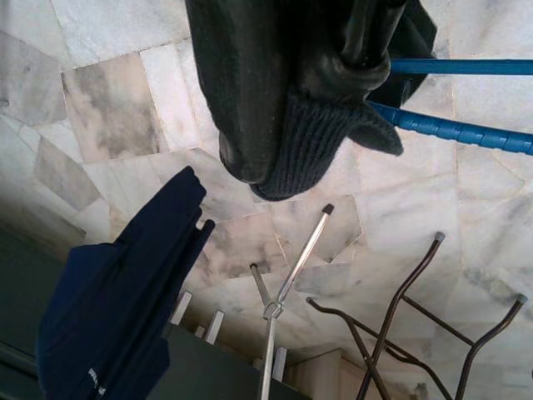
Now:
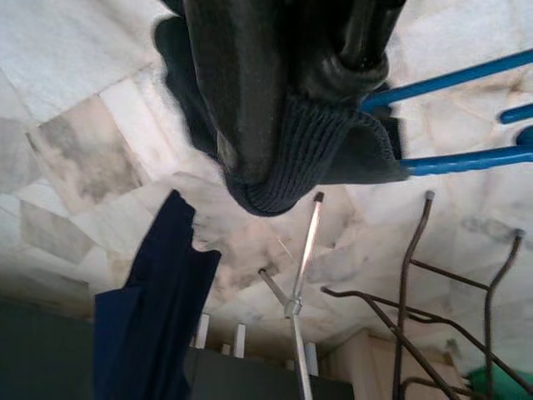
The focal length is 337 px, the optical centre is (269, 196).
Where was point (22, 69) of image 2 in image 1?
[73, 10]
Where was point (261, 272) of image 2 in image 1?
[252, 266]
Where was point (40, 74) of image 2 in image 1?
[89, 19]
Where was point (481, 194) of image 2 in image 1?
[492, 249]
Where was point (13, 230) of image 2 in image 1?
[26, 163]
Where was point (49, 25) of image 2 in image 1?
out of view
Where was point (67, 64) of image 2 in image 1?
[117, 16]
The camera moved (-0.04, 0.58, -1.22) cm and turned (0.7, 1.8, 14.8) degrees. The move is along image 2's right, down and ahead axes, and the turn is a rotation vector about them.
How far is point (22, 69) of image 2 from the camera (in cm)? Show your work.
Same point in image 1: (73, 10)
Lens distortion: small
With the camera's turn undone = (73, 10) rotated by (-0.7, -1.8, -14.8) degrees = (18, 70)
Parallax in x = 18 - 22 = -4 px, too small to triangulate
Depth ≈ 87.2 cm
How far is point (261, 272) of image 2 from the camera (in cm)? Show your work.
Same point in image 1: (252, 266)
Lens distortion: small
With the camera's turn undone = (252, 266) rotated by (-0.7, -1.8, -14.8) degrees = (260, 274)
Parallax in y = 274 - 272 = 2 px, too small to triangulate
Depth ≈ 94.9 cm
